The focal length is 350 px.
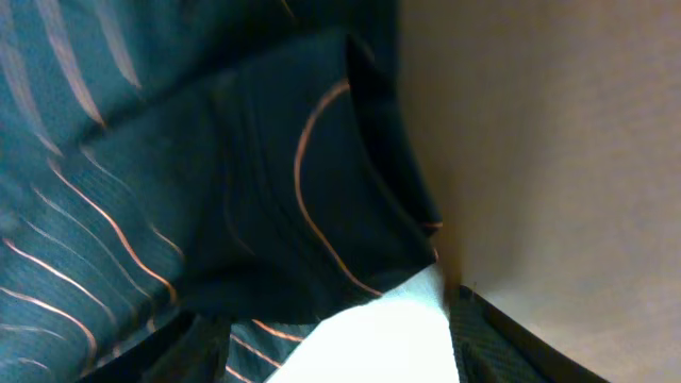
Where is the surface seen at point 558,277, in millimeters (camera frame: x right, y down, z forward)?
(60, 24, 93)

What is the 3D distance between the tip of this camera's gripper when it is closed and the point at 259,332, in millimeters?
26

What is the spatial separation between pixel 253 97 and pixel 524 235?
7.8 cm

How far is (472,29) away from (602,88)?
3.3 centimetres

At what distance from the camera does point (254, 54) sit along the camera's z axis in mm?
83

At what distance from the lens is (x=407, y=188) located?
0.087 metres

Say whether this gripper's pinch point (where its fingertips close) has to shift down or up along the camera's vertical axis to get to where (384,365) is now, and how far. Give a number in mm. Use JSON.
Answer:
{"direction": "down", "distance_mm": 19}

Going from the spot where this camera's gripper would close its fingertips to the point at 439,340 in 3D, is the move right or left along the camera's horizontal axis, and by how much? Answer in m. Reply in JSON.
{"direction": "right", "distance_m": 0.030}

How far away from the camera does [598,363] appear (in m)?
0.099

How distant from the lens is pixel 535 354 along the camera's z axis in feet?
0.203

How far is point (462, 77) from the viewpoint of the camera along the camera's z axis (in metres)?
0.080

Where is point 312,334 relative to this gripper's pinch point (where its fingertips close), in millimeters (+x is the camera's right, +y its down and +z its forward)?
(-7, 9, 10)

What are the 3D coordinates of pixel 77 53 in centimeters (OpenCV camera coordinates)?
(-7.0, -3.7, 9.2)

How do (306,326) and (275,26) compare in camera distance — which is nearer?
(275,26)

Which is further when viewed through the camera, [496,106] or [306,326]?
[306,326]

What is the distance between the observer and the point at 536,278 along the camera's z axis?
0.093 m

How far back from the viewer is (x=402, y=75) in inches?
3.16

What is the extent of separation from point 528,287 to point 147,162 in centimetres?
11.1

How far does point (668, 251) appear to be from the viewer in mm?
88

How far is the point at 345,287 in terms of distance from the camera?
9.7 cm

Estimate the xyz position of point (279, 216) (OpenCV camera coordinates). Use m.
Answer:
(-0.015, 0.007, 0.092)

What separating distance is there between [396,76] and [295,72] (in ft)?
0.078

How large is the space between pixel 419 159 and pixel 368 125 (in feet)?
0.051

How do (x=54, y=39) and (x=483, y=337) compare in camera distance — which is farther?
(x=54, y=39)

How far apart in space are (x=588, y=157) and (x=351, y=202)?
0.059 m
